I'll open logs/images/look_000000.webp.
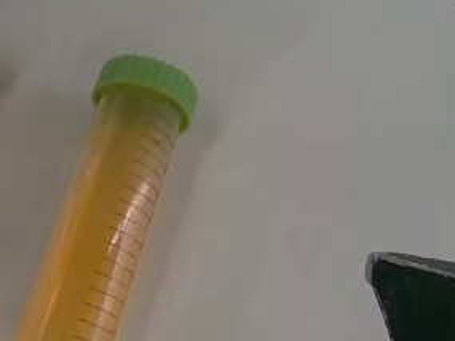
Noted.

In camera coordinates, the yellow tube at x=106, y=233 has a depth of 18 cm.
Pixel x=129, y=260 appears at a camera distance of 18 cm.
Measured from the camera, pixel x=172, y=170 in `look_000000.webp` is 22 cm away.
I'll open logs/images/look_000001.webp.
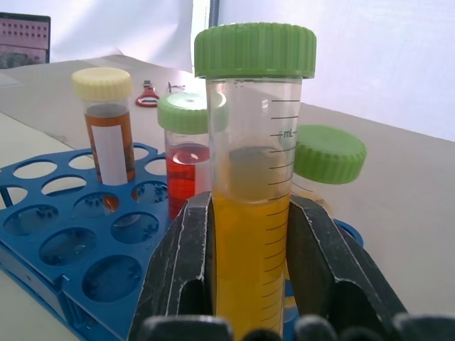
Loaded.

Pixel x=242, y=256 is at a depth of 8 cm.
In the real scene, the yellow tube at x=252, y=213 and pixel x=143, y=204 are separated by 13 cm, point to point.
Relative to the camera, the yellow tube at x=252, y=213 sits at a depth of 8 cm.
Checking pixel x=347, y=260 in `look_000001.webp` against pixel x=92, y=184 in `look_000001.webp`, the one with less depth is pixel x=347, y=260 in `look_000001.webp`.
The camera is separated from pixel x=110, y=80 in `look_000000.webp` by 19 cm.
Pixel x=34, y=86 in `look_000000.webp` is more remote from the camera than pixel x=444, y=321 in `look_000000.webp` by 13 cm.
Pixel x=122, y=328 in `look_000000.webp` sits 20 cm from the camera.
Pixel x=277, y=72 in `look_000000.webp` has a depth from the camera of 25 cm.
